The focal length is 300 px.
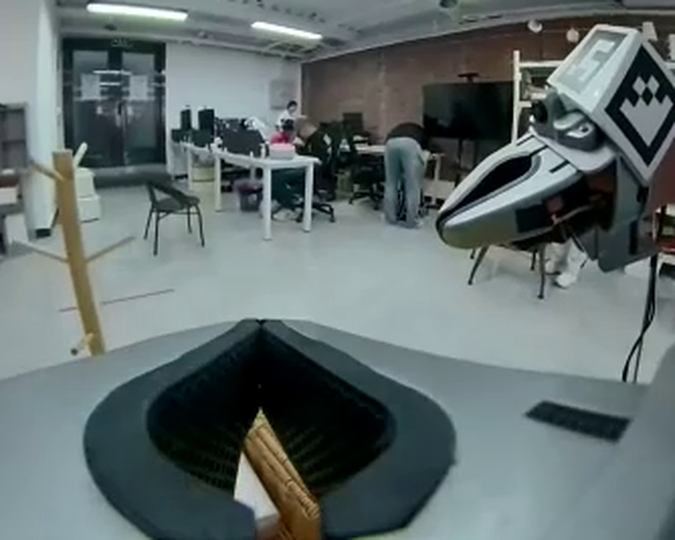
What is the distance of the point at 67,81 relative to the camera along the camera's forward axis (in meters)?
2.98

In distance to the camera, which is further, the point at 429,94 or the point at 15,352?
the point at 429,94

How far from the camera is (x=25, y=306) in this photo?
4.409 ft

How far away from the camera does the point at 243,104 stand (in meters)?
4.76

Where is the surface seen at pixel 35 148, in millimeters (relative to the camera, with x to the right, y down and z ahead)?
(-2674, -905, 1744)

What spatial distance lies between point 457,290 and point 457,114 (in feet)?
8.85

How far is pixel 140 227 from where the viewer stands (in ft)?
9.05

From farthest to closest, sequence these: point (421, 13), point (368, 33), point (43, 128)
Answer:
1. point (368, 33)
2. point (421, 13)
3. point (43, 128)

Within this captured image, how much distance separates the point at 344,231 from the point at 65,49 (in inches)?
204.38

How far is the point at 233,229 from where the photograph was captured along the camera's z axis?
10.104 ft

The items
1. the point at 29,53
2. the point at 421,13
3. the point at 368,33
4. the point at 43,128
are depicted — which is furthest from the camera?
the point at 368,33

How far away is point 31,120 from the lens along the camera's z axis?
5.305 ft

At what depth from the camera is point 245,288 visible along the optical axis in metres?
2.12

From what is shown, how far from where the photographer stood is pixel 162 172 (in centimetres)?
461.9

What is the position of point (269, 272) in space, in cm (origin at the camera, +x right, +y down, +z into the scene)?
(-51.6, 2.7, 238.6)

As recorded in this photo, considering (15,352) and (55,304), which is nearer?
(15,352)

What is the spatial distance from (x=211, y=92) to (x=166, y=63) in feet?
3.04

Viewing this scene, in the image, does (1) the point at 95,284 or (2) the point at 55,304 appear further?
(1) the point at 95,284

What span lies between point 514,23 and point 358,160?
10.136 feet

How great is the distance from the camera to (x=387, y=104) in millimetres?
4838

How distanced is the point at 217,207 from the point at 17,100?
254.7cm

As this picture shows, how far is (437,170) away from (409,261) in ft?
7.90

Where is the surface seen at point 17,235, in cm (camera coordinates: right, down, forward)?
(-261.2, -7.5, 171.5)
